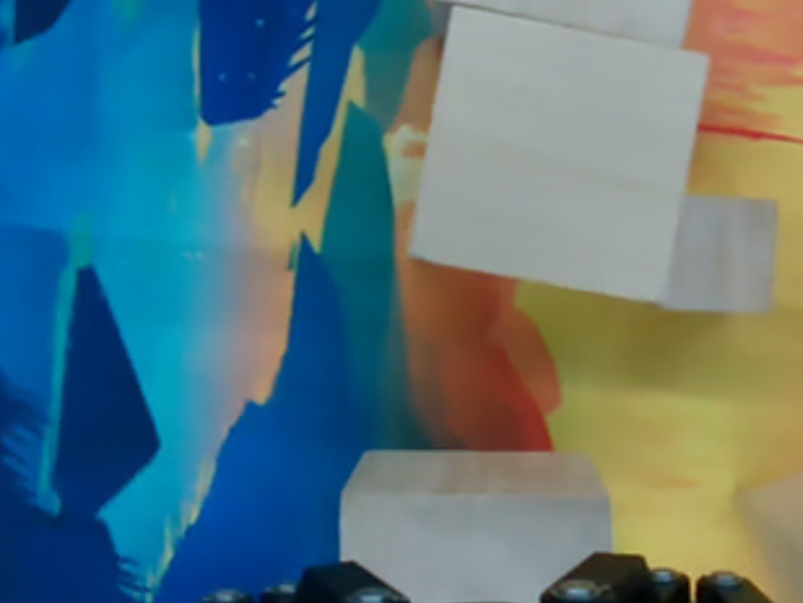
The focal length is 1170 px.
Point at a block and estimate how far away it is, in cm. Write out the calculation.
Position in the image: (469, 523)
Endpoints: (341, 530), (609, 530)
Apparent size = 609 − 341 = 268 px
Physical size ≈ 5.5 cm
Depth = focal length × physical size / apparent size = 1170 × 5.5 / 268 = 24.0 cm
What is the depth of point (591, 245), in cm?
27.2
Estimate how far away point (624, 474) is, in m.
0.336
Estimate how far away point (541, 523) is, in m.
0.242
